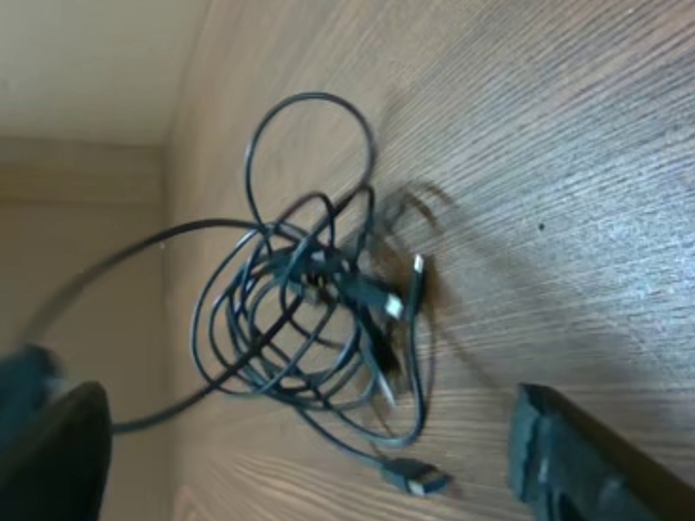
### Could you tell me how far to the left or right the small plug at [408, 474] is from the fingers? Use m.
right by 0.040 m

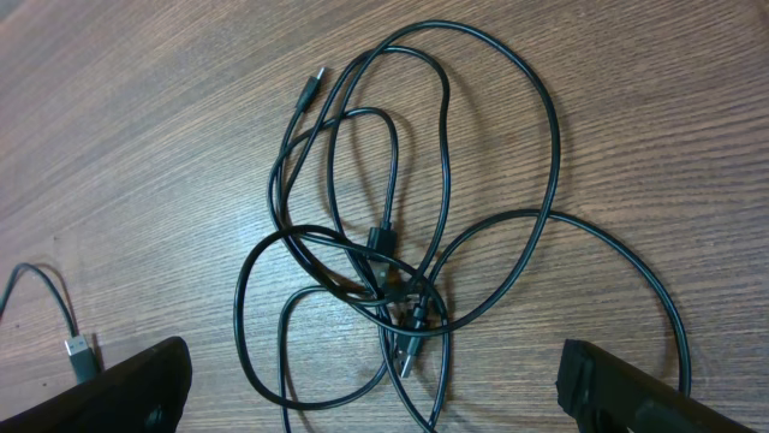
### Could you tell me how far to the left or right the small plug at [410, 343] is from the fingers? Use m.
right by 0.014 m

